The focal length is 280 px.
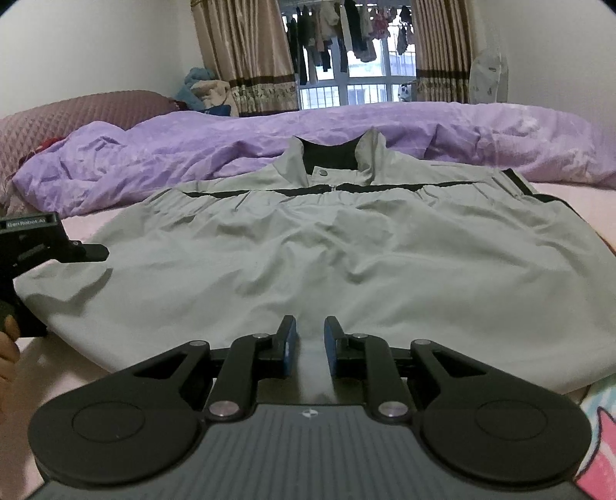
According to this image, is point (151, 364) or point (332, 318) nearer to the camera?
point (151, 364)

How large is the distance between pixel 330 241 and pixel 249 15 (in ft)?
8.292

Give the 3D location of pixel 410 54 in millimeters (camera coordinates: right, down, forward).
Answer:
(1175, -2346, 2552)

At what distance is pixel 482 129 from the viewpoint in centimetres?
39.8

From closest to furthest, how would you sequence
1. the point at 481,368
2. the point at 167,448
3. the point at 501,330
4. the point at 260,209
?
the point at 167,448 < the point at 481,368 < the point at 501,330 < the point at 260,209

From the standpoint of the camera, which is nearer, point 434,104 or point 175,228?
point 175,228

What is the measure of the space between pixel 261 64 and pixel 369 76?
5.459 feet

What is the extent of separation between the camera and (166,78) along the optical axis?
191.1cm

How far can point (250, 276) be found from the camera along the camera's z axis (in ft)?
0.572

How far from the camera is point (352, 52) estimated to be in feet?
8.410

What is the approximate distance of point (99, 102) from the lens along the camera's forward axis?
1.130 m

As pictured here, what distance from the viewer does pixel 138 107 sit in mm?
1404

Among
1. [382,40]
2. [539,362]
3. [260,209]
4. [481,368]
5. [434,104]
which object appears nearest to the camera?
[481,368]

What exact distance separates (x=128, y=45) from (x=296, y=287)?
2.460 metres

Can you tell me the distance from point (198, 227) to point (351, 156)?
0.847ft

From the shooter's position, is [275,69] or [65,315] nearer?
[65,315]

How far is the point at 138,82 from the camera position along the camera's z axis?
161.5 cm

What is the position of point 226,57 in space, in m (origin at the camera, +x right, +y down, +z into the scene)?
(-0.696, -1.678, 1.914)

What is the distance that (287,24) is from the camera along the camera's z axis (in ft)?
7.737

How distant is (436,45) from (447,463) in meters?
2.583

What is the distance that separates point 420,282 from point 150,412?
0.528ft

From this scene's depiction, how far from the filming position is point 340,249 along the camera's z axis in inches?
7.98

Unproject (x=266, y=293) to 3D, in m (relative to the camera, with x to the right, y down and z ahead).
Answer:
(-0.025, 0.022, 0.168)
